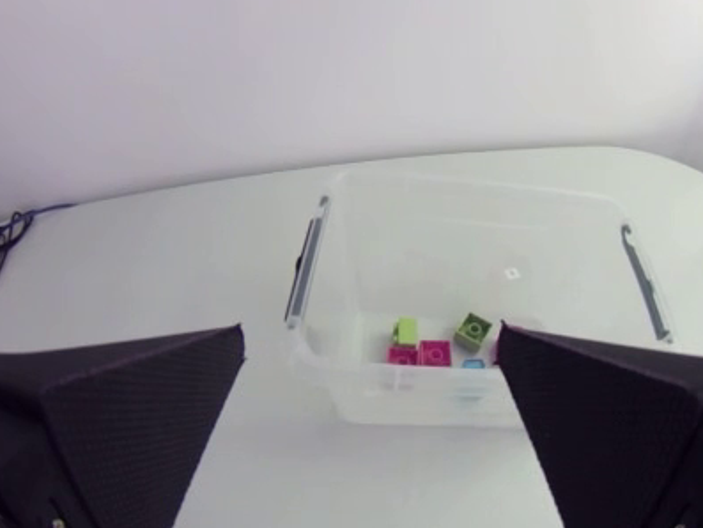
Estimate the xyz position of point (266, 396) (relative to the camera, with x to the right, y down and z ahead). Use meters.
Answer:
(-0.088, 0.137, 0.394)

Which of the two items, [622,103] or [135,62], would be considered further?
[622,103]

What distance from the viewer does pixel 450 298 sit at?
431mm

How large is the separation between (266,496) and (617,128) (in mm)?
897

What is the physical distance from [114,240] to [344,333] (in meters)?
0.389

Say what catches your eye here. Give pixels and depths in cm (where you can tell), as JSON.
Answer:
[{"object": "dark green brick", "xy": [475, 326], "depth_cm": 42.0}, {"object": "pink brick", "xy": [436, 353], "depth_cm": 40.5}, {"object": "blue brick", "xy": [473, 364]}]

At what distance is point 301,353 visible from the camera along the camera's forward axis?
0.795 feet

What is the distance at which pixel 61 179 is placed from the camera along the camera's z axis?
55.3cm

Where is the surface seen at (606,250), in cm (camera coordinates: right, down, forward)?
(24.5, -0.9, 33.1)

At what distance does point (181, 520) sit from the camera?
0.304 m

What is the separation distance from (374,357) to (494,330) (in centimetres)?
14.1

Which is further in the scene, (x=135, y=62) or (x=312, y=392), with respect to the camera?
(x=135, y=62)

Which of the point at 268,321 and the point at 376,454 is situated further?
the point at 268,321

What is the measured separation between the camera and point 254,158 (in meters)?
0.616

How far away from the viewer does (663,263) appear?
495mm

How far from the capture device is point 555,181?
0.620 meters

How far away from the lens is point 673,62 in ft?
1.845

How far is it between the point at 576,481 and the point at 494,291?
36.9 cm
